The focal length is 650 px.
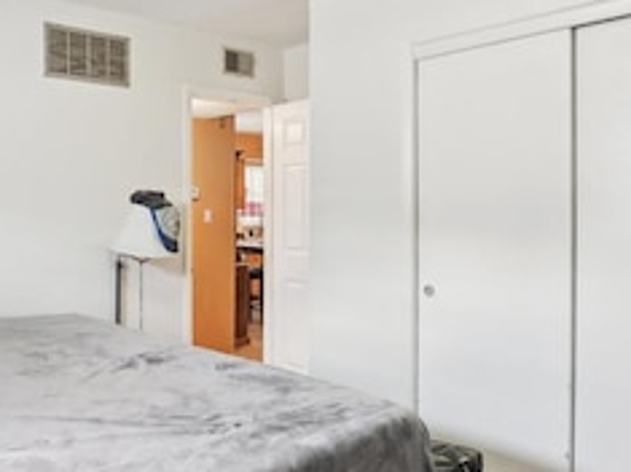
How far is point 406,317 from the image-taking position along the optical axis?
3324mm

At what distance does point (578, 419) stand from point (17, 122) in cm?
288

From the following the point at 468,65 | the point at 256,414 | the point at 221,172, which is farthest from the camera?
the point at 221,172

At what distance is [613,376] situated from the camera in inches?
110

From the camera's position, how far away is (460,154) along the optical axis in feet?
10.2

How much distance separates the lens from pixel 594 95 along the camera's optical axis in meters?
2.80

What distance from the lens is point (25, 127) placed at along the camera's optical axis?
3.23 meters

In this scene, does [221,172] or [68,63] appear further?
[221,172]

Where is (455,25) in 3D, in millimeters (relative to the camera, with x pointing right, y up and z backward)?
(573, 956, -3099)

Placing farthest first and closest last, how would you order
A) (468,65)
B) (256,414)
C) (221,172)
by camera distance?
(221,172) → (468,65) → (256,414)

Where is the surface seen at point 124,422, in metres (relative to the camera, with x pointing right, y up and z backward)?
(-0.56, -0.53, -1.82)

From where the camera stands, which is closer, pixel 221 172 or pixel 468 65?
pixel 468 65

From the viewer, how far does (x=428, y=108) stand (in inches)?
126

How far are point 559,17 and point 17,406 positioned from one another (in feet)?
8.15

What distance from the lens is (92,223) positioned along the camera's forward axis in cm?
357

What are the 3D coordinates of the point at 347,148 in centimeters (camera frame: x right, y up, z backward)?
(12, 46, -349)

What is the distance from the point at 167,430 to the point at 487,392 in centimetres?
172

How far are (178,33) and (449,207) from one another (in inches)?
80.1

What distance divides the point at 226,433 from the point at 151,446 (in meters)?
0.22

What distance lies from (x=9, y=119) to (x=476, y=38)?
7.53 ft

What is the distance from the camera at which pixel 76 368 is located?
2.32m

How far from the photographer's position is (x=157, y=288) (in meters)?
3.99
